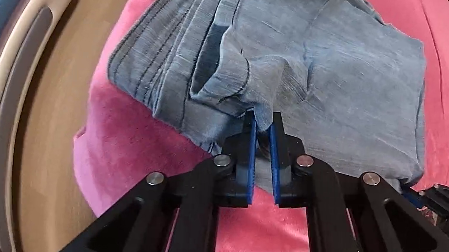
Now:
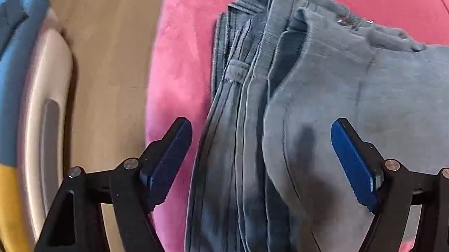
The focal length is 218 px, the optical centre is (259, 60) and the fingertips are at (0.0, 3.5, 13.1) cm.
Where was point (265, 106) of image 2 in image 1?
out of view
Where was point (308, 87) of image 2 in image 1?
out of view
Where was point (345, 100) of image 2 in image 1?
[298, 15]
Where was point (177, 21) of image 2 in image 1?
out of view
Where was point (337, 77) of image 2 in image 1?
out of view
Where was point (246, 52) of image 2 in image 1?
out of view
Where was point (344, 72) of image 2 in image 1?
out of view
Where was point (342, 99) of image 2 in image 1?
[295, 13]
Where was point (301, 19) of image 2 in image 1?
out of view
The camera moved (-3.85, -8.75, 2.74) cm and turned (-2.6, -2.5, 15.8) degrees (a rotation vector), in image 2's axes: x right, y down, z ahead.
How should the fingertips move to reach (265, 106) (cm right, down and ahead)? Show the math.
In image 1: out of view, so can't triangulate
Depth by eye ≈ 12.9 cm
Right of the camera = (x - centre x) × depth / focal length = (265 - 259) × 12.9 / 218 = 0.4 cm
Down from the camera = (y - centre y) × depth / focal length = (106 - 60) × 12.9 / 218 = 2.7 cm
Offset = (right, down, depth) - fingertips = (0.4, 2.7, 12.9) - (0.0, 3.5, 13.1) = (0.4, -0.8, -0.2) cm
Would the fingertips close on that exact spot? yes
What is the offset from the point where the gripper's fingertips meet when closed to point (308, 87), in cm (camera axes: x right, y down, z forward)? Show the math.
In image 1: out of view, so can't triangulate
Depth by eye ≈ 14.0 cm
Right of the camera = (x - centre x) × depth / focal length = (308 - 259) × 14.0 / 218 = 3.1 cm
Down from the camera = (y - centre y) × depth / focal length = (87 - 60) × 14.0 / 218 = 1.7 cm
Offset = (right, down, depth) - fingertips = (3.1, 1.7, 14.0) - (0.0, 3.5, 13.1) = (3.1, -1.8, 0.9) cm
Would the fingertips close on that exact spot? maybe
